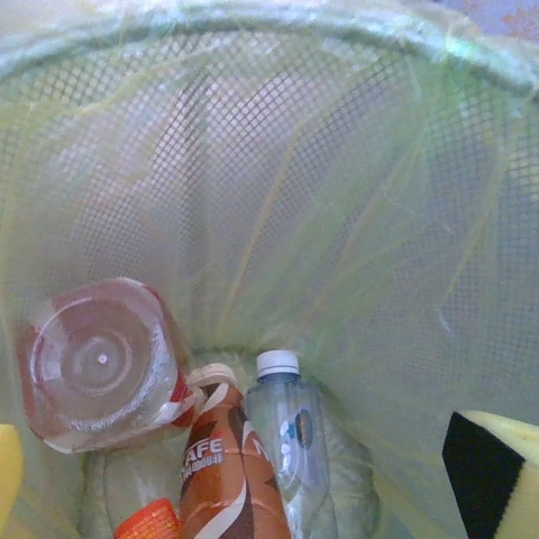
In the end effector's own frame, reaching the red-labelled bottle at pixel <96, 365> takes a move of 55 mm left, 41 mm down and 75 mm forward.
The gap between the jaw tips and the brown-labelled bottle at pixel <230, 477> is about 160 mm.
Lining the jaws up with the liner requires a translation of 65 mm right and 4 mm up.
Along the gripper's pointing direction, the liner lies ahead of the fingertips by 119 mm.
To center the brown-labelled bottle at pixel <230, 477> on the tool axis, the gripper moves 1 mm right and 129 mm down.
